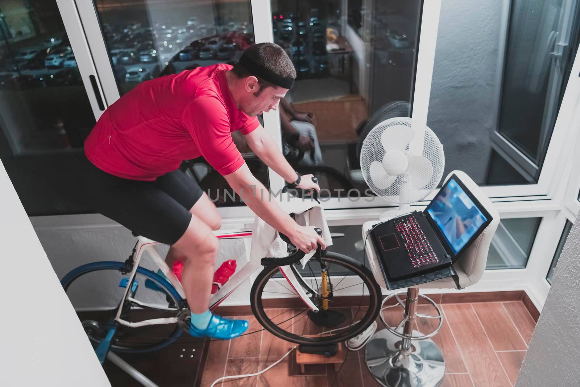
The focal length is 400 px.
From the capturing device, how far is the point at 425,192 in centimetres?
163

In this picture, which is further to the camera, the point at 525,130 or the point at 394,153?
the point at 525,130

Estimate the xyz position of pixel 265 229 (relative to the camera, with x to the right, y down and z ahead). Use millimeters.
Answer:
(-102, 147, 1639)

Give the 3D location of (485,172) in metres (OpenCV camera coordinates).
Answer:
(1.15, -0.12, 2.35)

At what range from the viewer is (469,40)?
7.06 ft

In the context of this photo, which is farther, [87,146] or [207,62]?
[207,62]

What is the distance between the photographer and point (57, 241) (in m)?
2.08

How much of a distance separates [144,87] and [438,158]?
44.1 inches

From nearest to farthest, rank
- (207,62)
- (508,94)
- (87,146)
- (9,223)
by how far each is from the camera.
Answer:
(9,223), (87,146), (207,62), (508,94)

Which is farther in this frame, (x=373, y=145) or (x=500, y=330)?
(x=500, y=330)

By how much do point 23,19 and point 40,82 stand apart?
0.26 metres

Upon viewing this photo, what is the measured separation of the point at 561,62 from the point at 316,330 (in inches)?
69.1

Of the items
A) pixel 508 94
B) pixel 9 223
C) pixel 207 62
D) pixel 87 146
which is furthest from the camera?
pixel 508 94

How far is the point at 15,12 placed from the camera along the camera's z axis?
165cm

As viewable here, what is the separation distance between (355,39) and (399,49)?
7.8 inches

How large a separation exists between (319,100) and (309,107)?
0.06 metres

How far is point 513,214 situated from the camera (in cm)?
202

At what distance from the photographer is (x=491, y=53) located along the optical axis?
216cm

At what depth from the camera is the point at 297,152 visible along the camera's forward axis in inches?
79.1

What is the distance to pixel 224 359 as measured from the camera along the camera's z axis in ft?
6.84

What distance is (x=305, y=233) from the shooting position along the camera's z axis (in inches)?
55.7

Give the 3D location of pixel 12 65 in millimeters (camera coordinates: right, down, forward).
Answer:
(-1207, -554, 1740)

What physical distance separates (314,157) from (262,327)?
0.96m
